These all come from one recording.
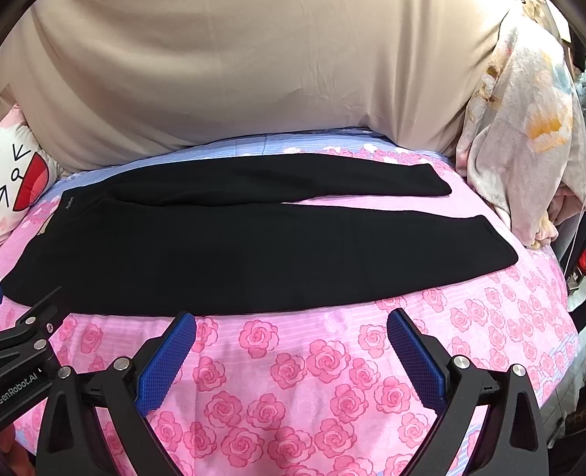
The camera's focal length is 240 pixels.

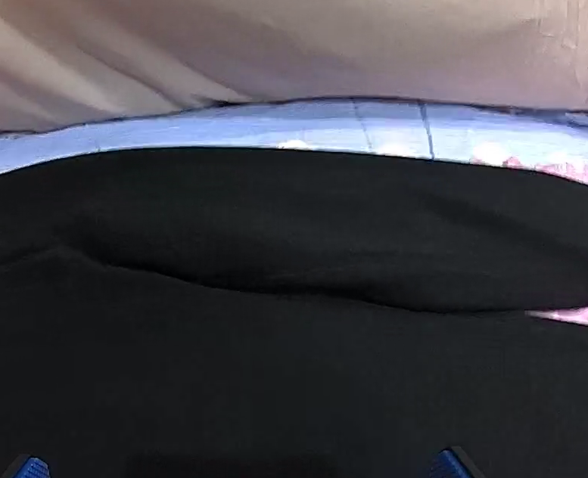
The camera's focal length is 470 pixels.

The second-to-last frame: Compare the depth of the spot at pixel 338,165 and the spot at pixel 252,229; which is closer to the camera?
the spot at pixel 252,229
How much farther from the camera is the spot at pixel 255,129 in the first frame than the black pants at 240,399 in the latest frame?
12.9 inches
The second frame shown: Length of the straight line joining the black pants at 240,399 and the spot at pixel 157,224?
4.1 inches
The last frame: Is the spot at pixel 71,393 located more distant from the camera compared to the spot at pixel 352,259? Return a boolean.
false
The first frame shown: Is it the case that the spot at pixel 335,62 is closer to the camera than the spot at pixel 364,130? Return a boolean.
true
